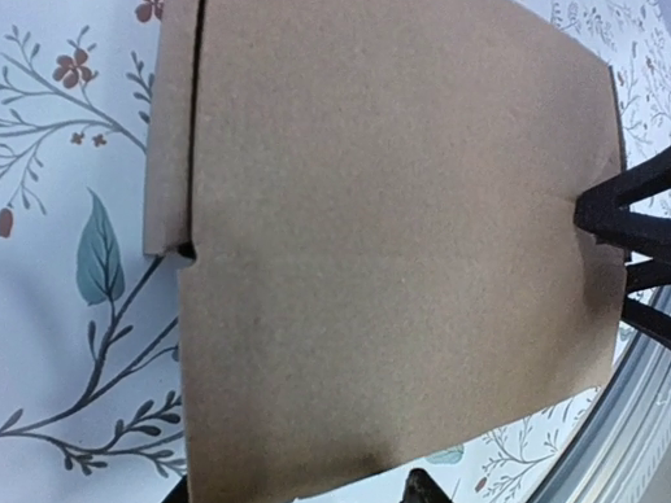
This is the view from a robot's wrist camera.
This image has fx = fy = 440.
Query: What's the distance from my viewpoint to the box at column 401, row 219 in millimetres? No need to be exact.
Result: 103
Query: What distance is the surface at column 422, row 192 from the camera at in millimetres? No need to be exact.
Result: 106
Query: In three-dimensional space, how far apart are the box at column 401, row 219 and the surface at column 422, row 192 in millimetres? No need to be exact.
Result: 9
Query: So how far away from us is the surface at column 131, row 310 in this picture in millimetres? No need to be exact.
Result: 117
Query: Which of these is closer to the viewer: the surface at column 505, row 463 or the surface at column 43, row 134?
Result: surface at column 43, row 134
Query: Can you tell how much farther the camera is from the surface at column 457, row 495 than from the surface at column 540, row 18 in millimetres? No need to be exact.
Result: 44
